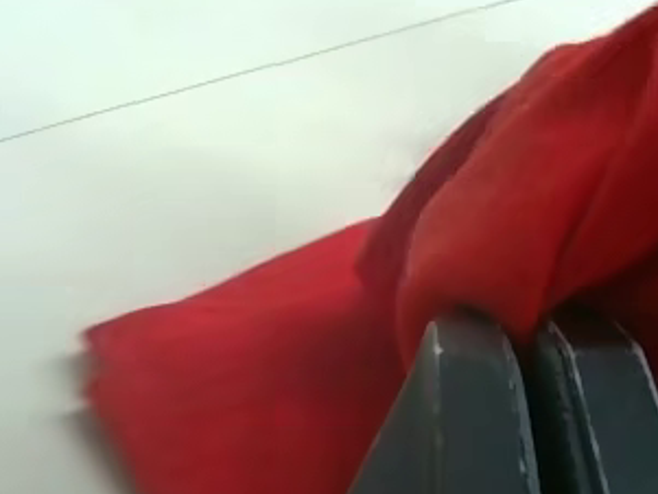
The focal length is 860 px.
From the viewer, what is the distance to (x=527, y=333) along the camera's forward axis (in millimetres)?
84

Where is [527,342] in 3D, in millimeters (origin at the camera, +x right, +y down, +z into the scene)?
(20, 9, 84)

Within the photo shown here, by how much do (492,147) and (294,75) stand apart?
0.520 ft

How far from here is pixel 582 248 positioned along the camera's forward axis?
8.3 centimetres

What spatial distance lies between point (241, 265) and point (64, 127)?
0.175 feet

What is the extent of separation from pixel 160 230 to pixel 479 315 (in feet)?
0.38

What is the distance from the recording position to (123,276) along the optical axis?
0.18 metres

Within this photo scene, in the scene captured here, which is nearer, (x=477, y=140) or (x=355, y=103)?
(x=477, y=140)

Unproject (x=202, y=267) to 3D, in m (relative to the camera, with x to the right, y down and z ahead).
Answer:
(-0.026, 0.004, 0.185)

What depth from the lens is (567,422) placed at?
68 millimetres

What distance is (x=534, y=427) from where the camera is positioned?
76 mm

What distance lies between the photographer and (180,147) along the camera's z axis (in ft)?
0.70

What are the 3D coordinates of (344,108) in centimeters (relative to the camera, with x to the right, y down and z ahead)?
(0.5, -4.0, 24.7)

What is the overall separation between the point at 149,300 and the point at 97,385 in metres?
0.02

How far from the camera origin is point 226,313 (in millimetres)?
176

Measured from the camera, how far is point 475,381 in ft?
0.24

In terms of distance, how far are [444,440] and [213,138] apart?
163 mm

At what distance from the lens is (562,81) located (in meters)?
0.09

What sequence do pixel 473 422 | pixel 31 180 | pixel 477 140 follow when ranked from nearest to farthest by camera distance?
pixel 473 422 → pixel 477 140 → pixel 31 180

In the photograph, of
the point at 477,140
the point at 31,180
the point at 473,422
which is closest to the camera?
the point at 473,422

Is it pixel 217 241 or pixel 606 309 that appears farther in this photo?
pixel 217 241

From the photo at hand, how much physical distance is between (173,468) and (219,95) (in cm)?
11.1

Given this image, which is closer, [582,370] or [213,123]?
[582,370]
